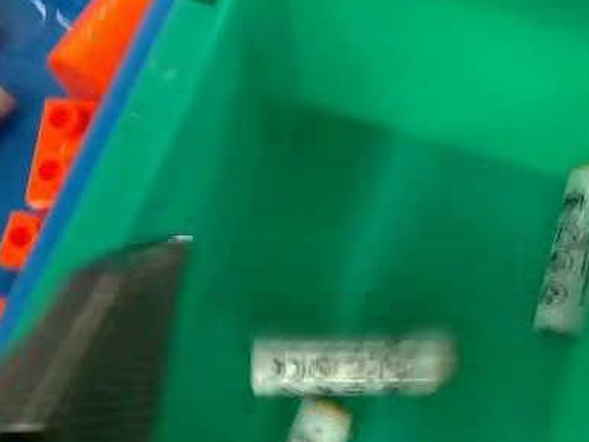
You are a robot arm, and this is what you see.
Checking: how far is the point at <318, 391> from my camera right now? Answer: roughly 16.9cm
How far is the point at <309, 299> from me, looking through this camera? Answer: roughly 18.3cm
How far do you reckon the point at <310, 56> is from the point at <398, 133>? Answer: roughly 4.1cm
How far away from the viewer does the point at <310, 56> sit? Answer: roughly 18.1cm
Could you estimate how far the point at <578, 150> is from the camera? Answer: roughly 17.9cm
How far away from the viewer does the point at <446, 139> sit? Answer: roughly 19.7cm
